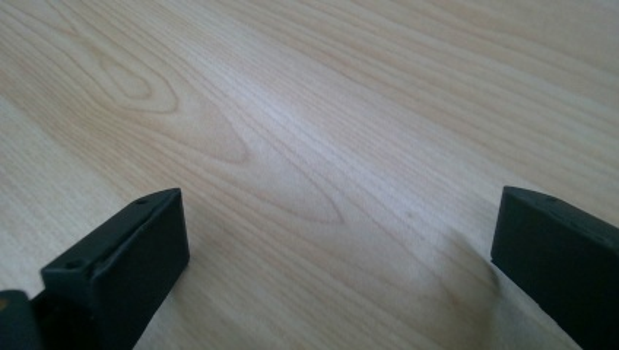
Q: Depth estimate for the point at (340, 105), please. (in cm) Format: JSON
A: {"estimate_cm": 12.5}
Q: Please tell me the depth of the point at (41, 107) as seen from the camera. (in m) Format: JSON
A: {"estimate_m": 0.121}
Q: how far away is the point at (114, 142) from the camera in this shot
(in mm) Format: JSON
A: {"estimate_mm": 114}
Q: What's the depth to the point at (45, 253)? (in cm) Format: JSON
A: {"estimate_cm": 9.5}
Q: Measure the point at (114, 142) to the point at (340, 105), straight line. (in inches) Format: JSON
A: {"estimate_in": 3.3}
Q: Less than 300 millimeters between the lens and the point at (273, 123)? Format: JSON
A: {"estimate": true}
